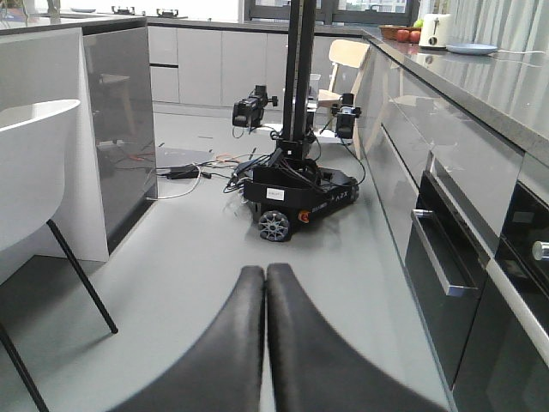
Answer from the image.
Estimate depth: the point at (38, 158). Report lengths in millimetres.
around 966 millimetres
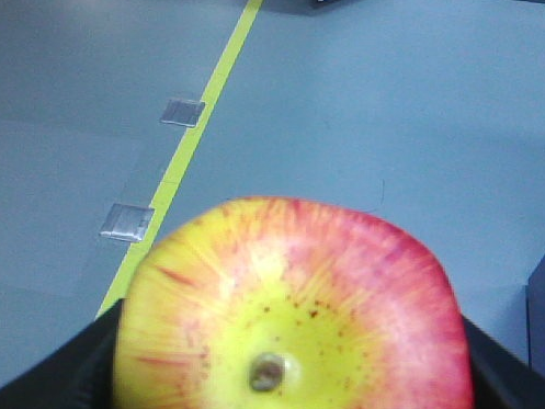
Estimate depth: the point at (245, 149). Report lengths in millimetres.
around 1656 millimetres
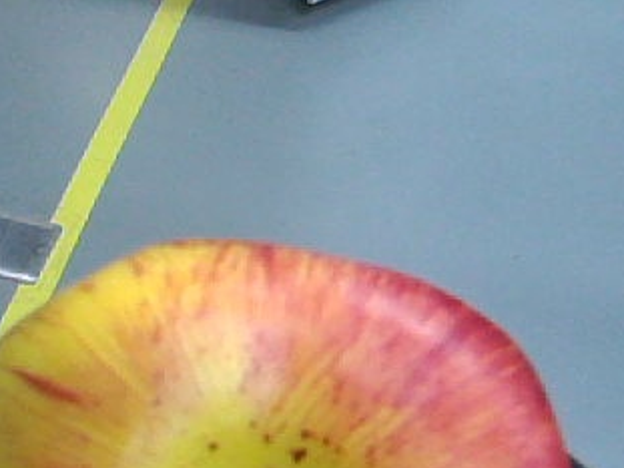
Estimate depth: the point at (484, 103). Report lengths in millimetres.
around 1734 millimetres
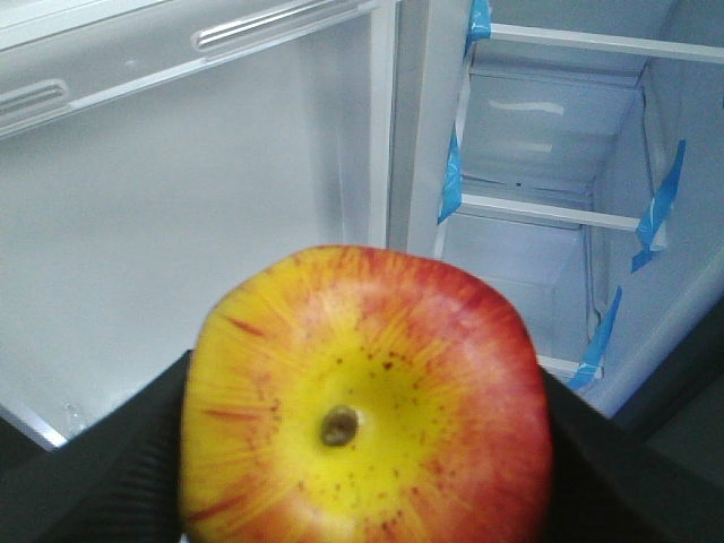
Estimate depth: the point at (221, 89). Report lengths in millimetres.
around 346 millimetres
